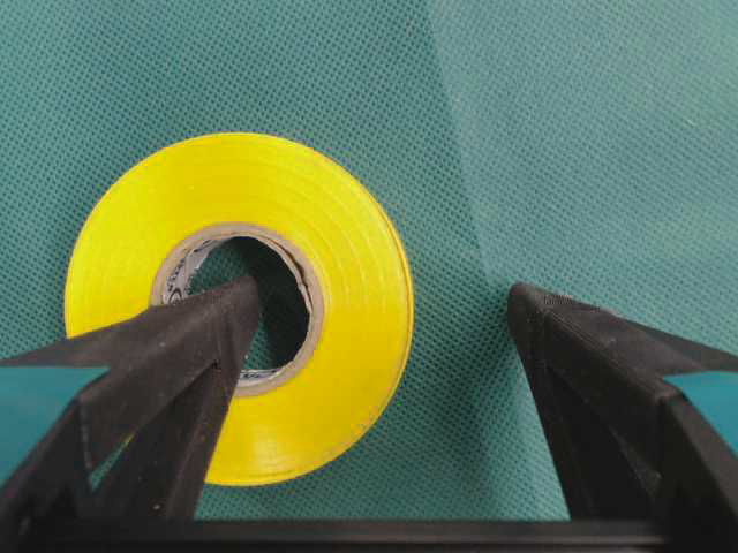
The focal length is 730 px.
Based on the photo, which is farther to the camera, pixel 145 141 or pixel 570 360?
pixel 145 141

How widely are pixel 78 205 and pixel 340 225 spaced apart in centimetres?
6.5

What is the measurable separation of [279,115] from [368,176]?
0.024 m

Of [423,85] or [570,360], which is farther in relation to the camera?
[423,85]

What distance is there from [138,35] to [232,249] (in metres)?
0.053

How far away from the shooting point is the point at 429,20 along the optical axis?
6.31 inches

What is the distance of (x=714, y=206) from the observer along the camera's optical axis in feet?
0.517

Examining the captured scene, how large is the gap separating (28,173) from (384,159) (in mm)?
81

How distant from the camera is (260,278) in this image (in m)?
0.164

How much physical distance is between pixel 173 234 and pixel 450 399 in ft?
0.229

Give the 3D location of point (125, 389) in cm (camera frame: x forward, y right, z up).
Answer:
(10.1, -3.2, -1.6)

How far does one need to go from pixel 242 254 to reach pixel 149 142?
33mm

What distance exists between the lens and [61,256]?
0.167 m

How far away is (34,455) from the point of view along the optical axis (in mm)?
89

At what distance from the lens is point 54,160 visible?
16.7cm

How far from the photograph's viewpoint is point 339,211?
0.141 metres

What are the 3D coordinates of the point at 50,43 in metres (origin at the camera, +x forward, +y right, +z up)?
(0.166, -0.070, 0.052)

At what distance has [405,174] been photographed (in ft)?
0.531

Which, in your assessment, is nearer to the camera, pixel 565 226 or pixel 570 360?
pixel 570 360

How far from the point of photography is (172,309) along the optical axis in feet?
0.454

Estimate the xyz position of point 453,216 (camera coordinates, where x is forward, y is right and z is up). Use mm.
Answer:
(161, 21, 12)
